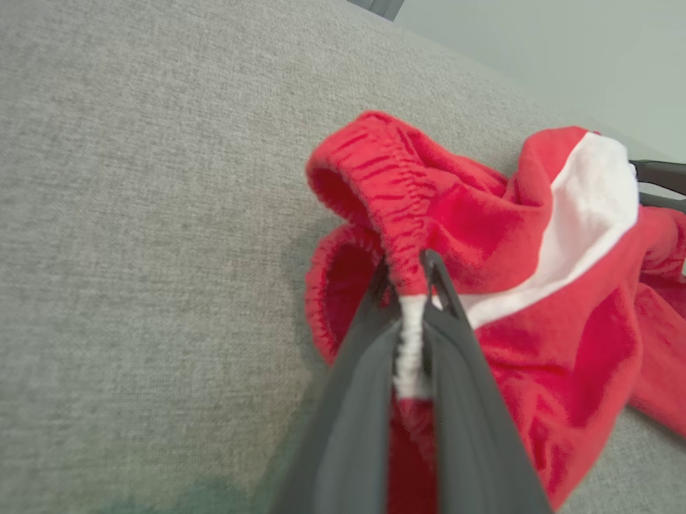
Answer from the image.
Work out how far the spot at pixel (263, 402) is from the pale wall at (602, 34).
(A) 50.7 inches (B) 30.4 inches
Answer:
(B) 30.4 inches
So which is further, the pale wall at (602, 34) or the spot at pixel (118, 302)?
(A) the pale wall at (602, 34) (B) the spot at pixel (118, 302)
Answer:
(A) the pale wall at (602, 34)
How far does the camera sit from the spot at pixel (295, 272)?
(A) 3.1 inches (B) 5.0 inches
Answer:
(B) 5.0 inches
Between the spot at pixel (263, 402) and the spot at pixel (598, 101), what's closest to the camera?
(A) the spot at pixel (598, 101) (B) the spot at pixel (263, 402)
Answer:
(B) the spot at pixel (263, 402)
Distance of the spot at pixel (170, 83) from camera < 3 inches?
(A) Yes (B) No
Answer:
(B) No
What is the depth value of the spot at pixel (159, 444)?
(A) 5.3 inches (B) 3.8 inches (C) 7.5 inches (D) 10.5 inches
Answer:
(B) 3.8 inches
